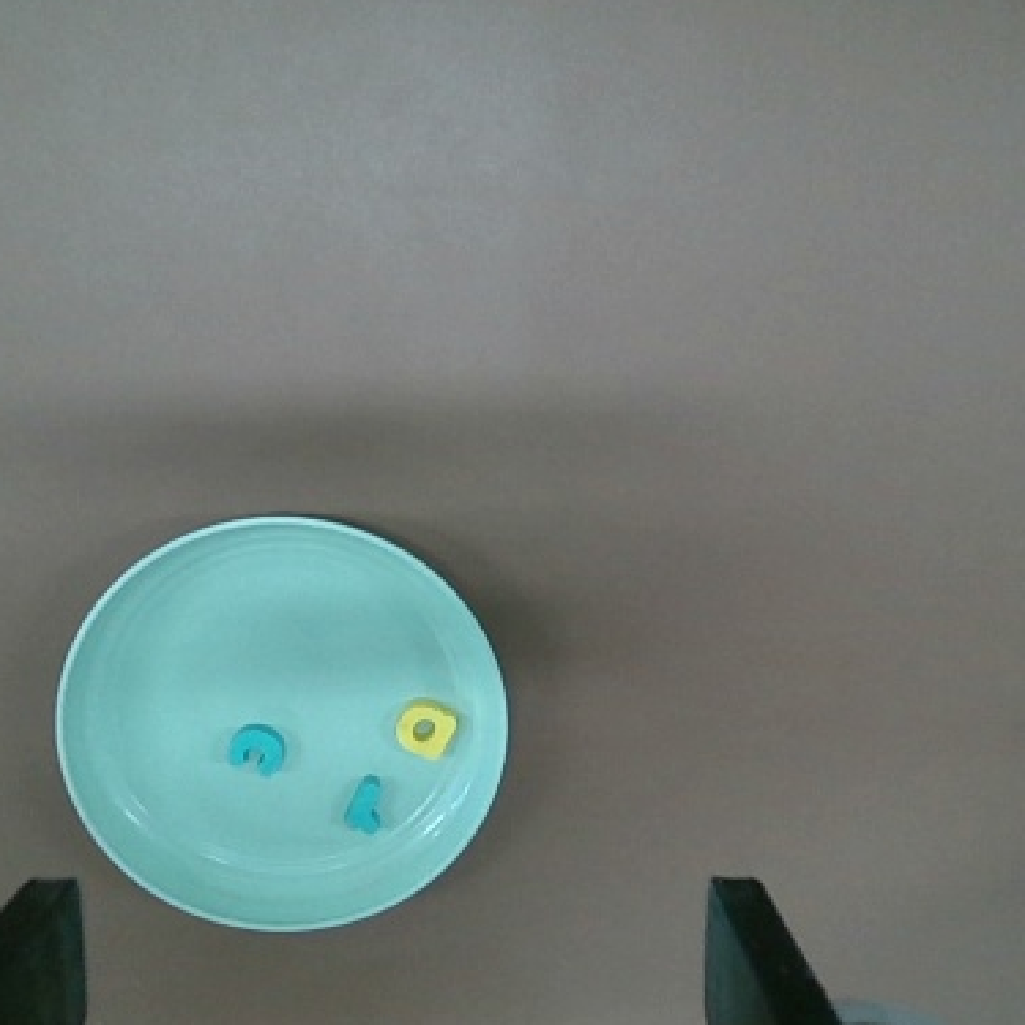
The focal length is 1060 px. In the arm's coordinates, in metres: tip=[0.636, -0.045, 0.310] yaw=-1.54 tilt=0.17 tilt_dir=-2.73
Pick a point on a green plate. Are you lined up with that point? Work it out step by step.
Green plate: at (302, 627)
Going straight down, the gripper lands at: (395, 468)
Error right in the picture: about -0.045 m
Error up in the picture: about -0.072 m
Picture right, in the arm's axes = (cos(yaw), sin(yaw)) = (cos(-1.54), sin(-1.54)) = (0.031, -1.000)
Picture up, in the arm's axes = (-sin(yaw), cos(yaw)) = (1.000, 0.031)
Move = error right * picture right + error up * picture up = -0.045 * (0.031, -1.000) + (-0.072) * (1.000, 0.031) = (-0.073, 0.043) m
Goal = tip + move = (0.636, -0.045) + (-0.073, 0.043) = (0.563, -0.002) m
Distance to move = sqrt((-0.073)^2 + 0.043^2) = 0.085 m
Lined up (within 0.02 m)? 0.085 >= 0.02, so no
